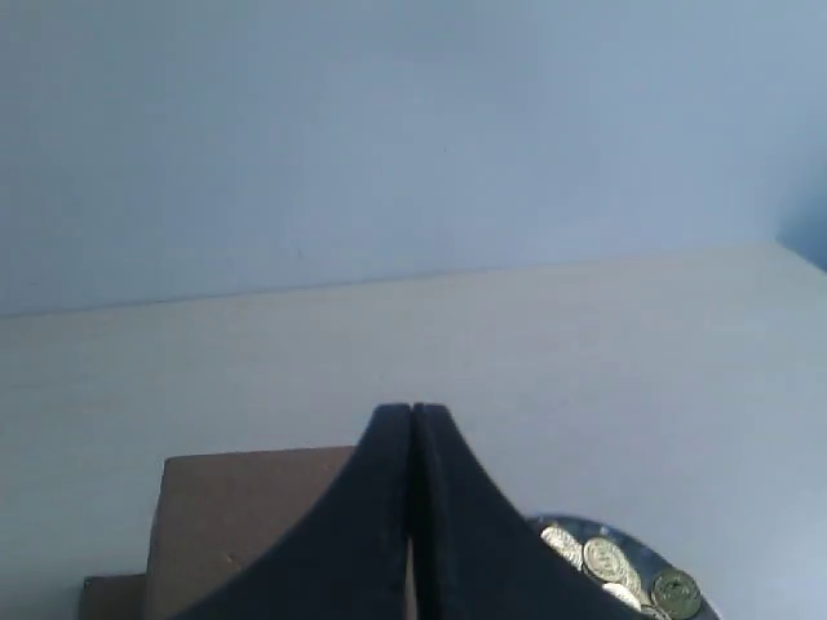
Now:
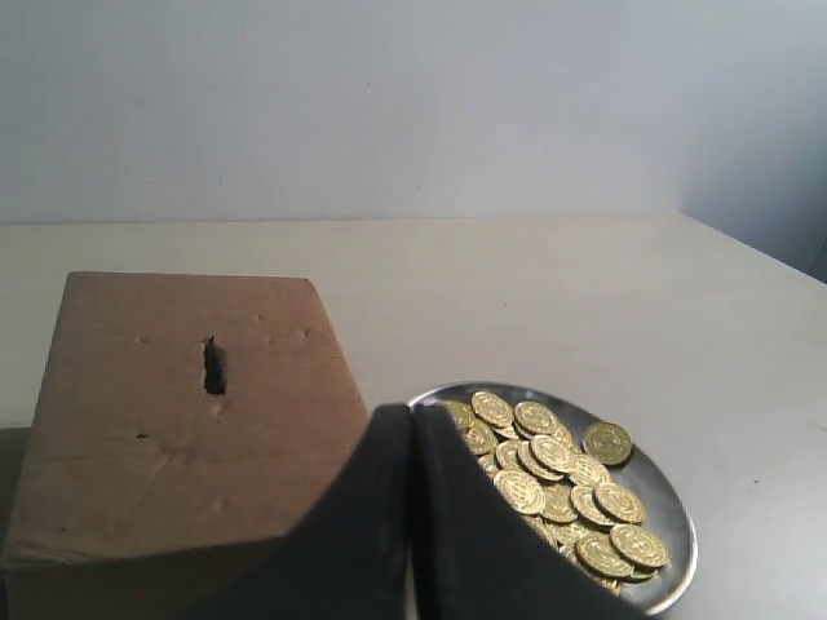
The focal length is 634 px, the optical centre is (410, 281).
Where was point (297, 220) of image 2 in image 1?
[373, 286]
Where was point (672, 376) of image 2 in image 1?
[752, 493]
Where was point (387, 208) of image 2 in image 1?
[461, 269]
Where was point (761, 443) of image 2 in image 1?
out of view
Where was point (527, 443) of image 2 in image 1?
hidden
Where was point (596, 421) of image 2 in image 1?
[666, 568]
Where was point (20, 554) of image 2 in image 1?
out of view
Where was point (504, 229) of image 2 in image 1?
[581, 286]
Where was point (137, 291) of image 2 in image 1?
[225, 485]
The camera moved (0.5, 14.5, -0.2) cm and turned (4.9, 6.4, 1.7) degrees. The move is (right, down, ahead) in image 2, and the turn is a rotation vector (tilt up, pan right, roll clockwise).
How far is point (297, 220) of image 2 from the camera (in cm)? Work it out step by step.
In image 1: (373, 286)
Lens distortion: small
With the camera's turn undone = (373, 286) rotated by (-4.9, -6.4, -1.7) degrees = (302, 343)
Shift in y = 343 - 220 = 123 px
Pixels from centre = 343 - 281 = 62 px
Depth = (focal length * move down - pixels from centre * move ahead) / shift = (634 * 14.5 - 62 * (-0.2)) / 123 = (9193 - (-12.4)) / 123 = 9205.4 / 123 = 74.8 cm
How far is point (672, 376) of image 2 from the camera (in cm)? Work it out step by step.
In image 1: (752, 493)
Lens distortion: small
With the camera's turn undone = (752, 493) rotated by (-4.9, -6.4, -1.7) degrees = (681, 533)
Shift in y = 533 - 376 = 157 px
Pixels from centre = 533 - 281 = 252 px
Depth = (focal length * move down - pixels from centre * move ahead) / shift = (634 * 14.5 - 252 * (-0.2)) / 157 = (9193 - (-50.4)) / 157 = 9243.4 / 157 = 58.9 cm
